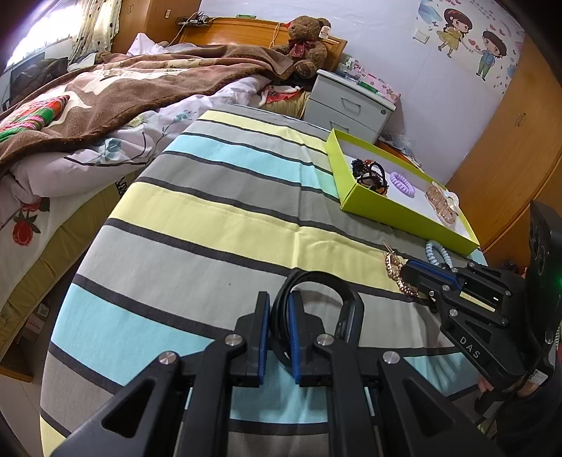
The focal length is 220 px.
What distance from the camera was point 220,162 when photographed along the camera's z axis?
20.6 centimetres

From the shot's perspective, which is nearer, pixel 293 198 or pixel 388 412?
pixel 388 412

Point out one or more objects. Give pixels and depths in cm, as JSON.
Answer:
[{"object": "black wristband", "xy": [316, 285], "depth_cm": 15.1}, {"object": "striped cloth", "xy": [197, 225], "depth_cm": 15.2}]

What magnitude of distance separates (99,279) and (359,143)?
35.8 cm

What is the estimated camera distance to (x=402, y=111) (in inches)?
41.24

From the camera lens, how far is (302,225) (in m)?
0.184

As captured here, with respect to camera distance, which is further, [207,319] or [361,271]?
[361,271]

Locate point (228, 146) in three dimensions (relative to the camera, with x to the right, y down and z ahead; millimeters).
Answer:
(-57, -110, 230)

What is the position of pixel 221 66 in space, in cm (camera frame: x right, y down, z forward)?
(-23.2, -72.0, 64.7)

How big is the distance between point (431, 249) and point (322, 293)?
17.7 centimetres

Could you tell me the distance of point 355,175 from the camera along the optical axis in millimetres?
261

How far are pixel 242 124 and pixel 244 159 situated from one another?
0.105m

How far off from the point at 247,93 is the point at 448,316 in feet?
2.371

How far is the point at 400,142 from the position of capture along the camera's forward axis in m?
1.098

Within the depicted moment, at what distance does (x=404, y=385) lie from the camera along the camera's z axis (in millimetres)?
53

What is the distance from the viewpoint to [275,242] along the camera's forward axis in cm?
16.4

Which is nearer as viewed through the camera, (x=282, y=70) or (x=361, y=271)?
(x=361, y=271)

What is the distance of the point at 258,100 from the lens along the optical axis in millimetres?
698
